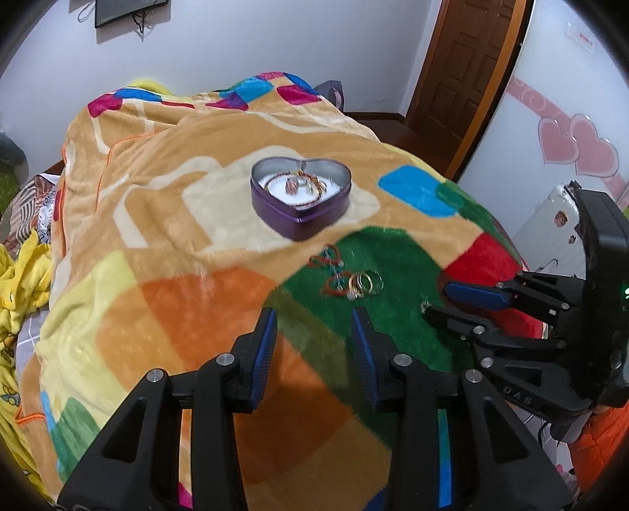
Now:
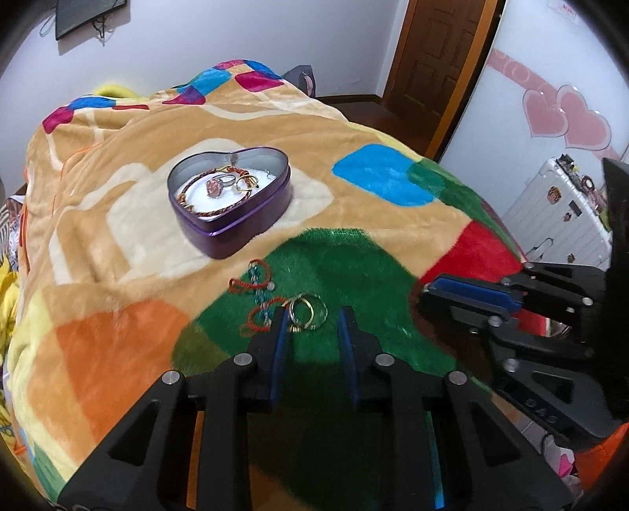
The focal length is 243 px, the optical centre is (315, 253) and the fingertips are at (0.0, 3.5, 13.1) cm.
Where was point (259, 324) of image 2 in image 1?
[335, 289]
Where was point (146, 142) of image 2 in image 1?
[213, 139]
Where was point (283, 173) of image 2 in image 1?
[348, 182]
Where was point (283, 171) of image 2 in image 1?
[347, 181]
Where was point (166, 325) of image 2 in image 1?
[254, 287]
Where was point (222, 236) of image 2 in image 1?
[305, 223]
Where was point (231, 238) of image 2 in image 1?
[308, 226]
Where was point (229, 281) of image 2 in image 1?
[309, 258]
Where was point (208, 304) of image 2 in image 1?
[292, 274]
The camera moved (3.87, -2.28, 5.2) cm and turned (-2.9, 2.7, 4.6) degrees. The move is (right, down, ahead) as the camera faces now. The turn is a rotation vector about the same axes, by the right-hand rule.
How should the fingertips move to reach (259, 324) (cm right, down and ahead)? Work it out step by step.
Match in image 1: (335, 289)
Lens distortion: small
Corrected for the turn = (335, 289) rotated by (2.9, -2.7, -4.6) degrees = (326, 275)
Parallax in x = 326 − 259 = 67 px
Pixels from centre = 326 − 315 = 11 px
Depth = (focal length × move right − pixels from centre × move ahead) / parallax = (243 × 3.87 − 11 × 5.2) / 67 = (940.41 − 57.2) / 67 = 883.21 / 67 = 13.2 cm
Right of the camera ≈ -3.2 cm
Down from the camera ≈ 4.1 cm
Offset = (right, down, depth) − fingertips = (-3.2, 4.1, 13.2) − (0.0, 3.5, 13.1) = (-3.2, 0.6, 0.1) cm
Is that point where the fingertips would close? maybe
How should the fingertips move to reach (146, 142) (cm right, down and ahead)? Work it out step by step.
Match in image 1: (213, 139)
Lens distortion: too large to triangulate
Depth ≈ 20.6 cm
Right of the camera ≈ -19.5 cm
Down from the camera ≈ -12.8 cm
Offset = (right, down, depth) − fingertips = (-19.5, -12.8, 20.6) − (0.0, 3.5, 13.1) = (-19.5, -16.3, 7.5) cm
Is that point where the fingertips would close? no
